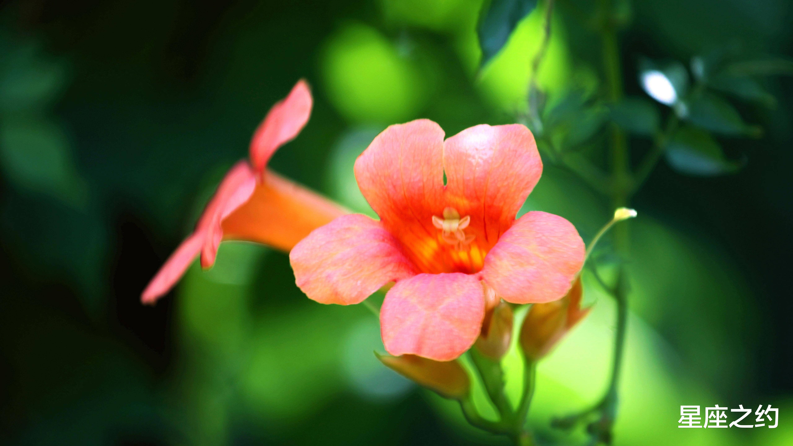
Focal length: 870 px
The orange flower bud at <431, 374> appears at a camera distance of 18.7 cm.
